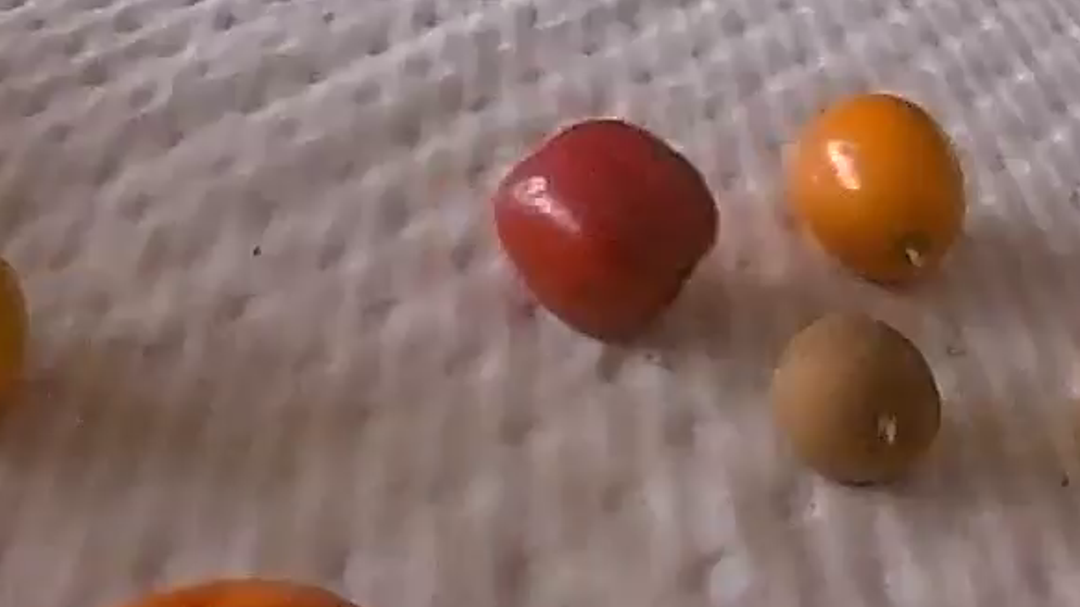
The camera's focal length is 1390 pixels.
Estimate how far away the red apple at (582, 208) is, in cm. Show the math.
Real size ≈ 3.3 cm
Opposite edges: (520, 160), (683, 286)
Size in pixels = √((683 - 520)² + (286 - 160)²) = 206 px
Distance = focal length × real size / size in pixels = 1390 × 3.3 / 206 = 22.3 cm
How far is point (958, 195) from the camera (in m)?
0.23
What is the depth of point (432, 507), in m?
0.20
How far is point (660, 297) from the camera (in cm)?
22.5
